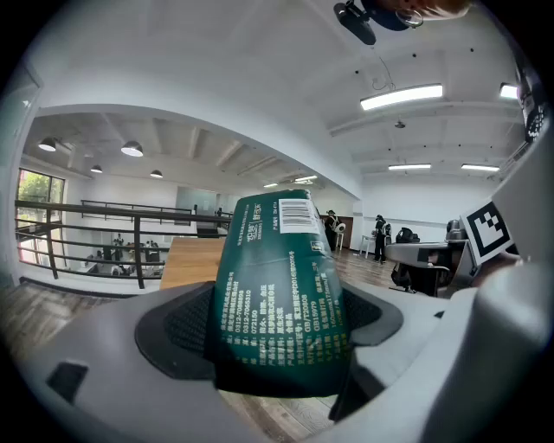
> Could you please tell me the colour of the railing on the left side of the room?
Black or dark grey
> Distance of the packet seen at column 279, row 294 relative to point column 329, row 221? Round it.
515 centimetres
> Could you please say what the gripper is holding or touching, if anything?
The gripper is holding a dark green package with white printed text and a barcode.
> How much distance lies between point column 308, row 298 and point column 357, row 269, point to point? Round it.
369 centimetres
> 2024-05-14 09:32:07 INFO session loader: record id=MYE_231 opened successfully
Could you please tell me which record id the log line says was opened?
MYE_231
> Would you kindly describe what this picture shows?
A wide-angle view from a gripper shows a dark green printed package held up close, with a bright white room, a railing, ceiling lights and some equipment in the background.
